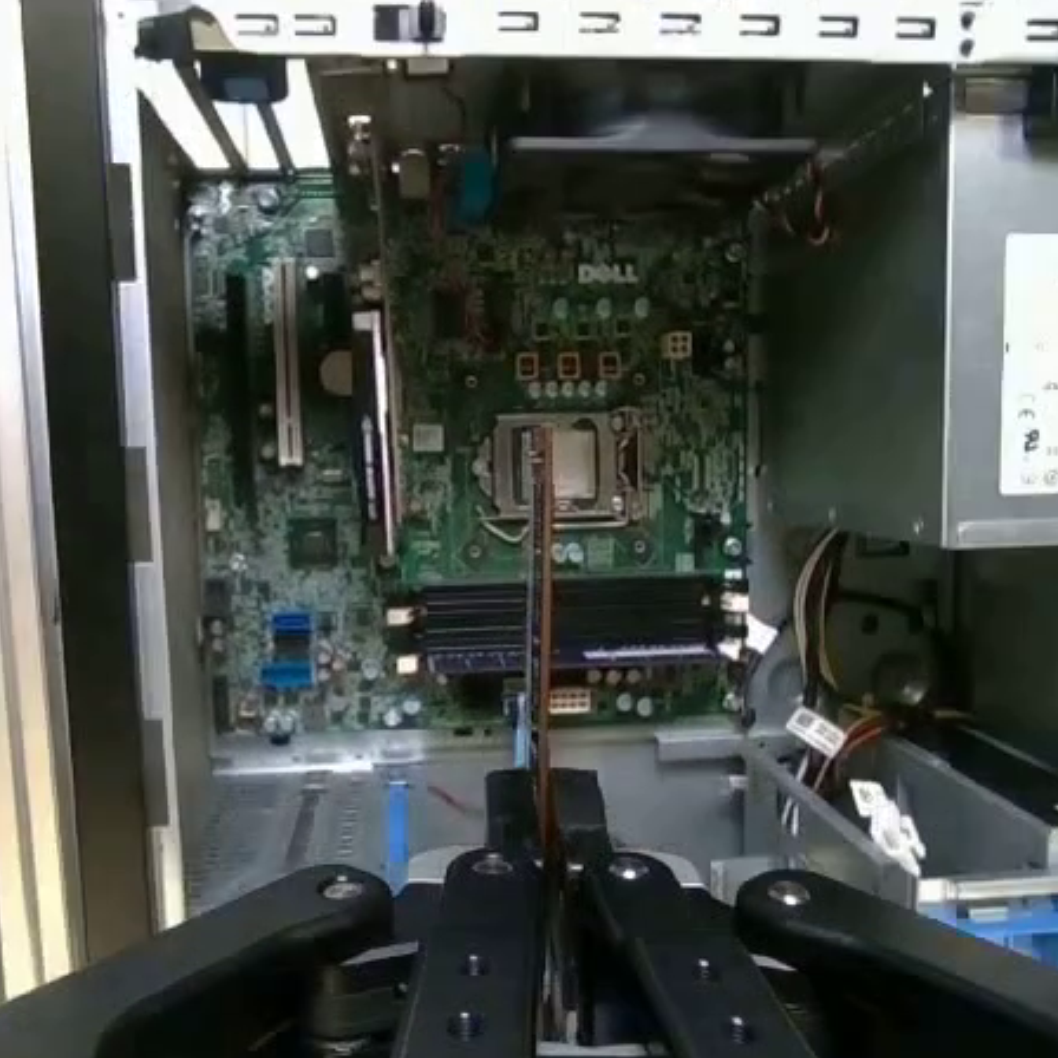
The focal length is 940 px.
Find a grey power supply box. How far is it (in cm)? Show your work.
Position in the image: (1033, 331)
Edges: (974, 549), (989, 117)
Span in the image = sqrt((989 - 974)^2 + (549 - 117)^2) = 432 px
Physical span ≈ 12.9 cm
Depth = focal length * physical span / span in the image = 940 * 12.9 / 432 = 28.1 cm
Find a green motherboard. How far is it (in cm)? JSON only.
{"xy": [655, 331], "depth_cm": 41.6}
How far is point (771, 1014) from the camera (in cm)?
7.8
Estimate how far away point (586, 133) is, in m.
0.27
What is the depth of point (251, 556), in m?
0.41
